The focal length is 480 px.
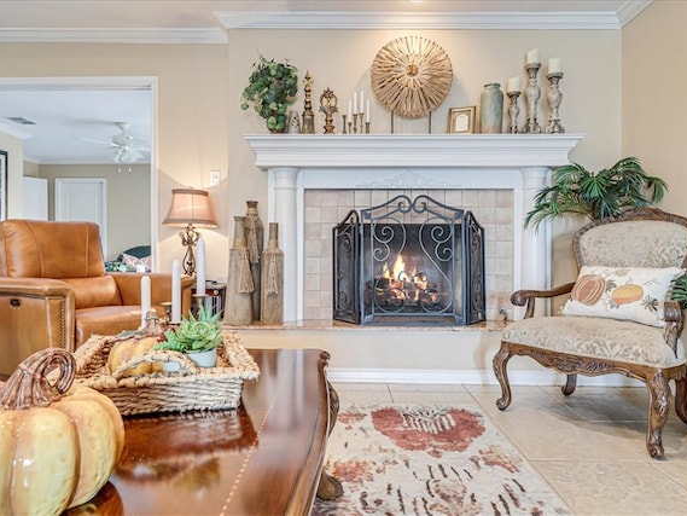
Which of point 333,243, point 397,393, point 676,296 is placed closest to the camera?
point 676,296

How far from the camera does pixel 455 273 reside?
129 inches

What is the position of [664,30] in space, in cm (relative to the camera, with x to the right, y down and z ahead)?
(189, -133, 281)

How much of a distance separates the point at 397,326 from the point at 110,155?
22.9 feet

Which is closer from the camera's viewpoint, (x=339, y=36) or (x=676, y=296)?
(x=676, y=296)

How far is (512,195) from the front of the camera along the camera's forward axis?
10.9 feet

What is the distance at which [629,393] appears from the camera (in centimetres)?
294

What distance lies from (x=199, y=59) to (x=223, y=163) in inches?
31.4

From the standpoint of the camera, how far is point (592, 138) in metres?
3.27

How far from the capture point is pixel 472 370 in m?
3.08

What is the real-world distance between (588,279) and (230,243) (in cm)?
226

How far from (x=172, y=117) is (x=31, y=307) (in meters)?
1.89

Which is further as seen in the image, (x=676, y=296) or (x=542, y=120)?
(x=542, y=120)

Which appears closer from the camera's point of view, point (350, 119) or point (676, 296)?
point (676, 296)

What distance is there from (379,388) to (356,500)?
4.52 feet

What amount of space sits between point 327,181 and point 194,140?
3.73 ft

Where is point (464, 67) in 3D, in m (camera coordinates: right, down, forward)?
(0.83, -1.31, 3.29)

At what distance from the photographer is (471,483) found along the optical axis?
172cm

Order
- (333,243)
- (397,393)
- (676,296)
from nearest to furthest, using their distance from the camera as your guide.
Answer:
1. (676,296)
2. (397,393)
3. (333,243)

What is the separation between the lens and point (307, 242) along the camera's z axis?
3.38m

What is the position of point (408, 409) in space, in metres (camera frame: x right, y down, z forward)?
(0.35, 0.80, 2.55)

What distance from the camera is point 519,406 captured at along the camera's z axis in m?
2.65

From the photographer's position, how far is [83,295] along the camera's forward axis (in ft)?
9.47
